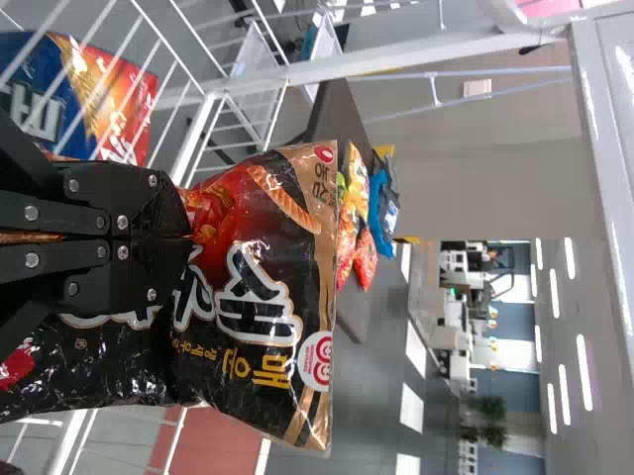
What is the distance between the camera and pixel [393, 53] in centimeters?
34.5 centimetres
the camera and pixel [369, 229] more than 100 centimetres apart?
Yes
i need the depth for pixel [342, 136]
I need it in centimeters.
130.5 centimetres
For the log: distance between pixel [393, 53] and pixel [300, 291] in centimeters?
28.4 centimetres
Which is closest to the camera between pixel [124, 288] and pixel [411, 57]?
Pixel [124, 288]
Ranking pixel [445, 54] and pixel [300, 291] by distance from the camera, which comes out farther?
Pixel [445, 54]
